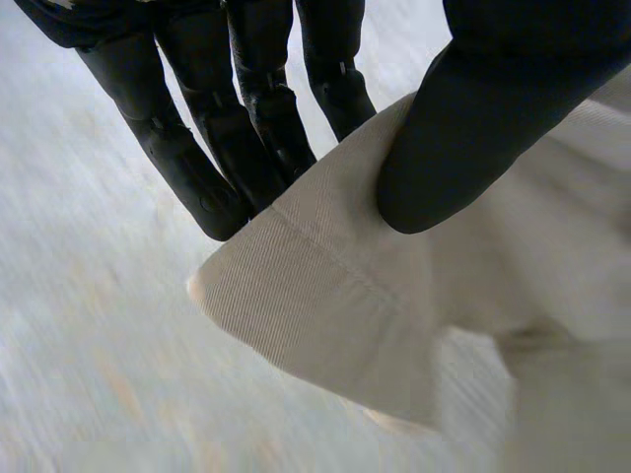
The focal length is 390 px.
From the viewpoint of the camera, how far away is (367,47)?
0.749m

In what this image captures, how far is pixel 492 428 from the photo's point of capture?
1.606 ft
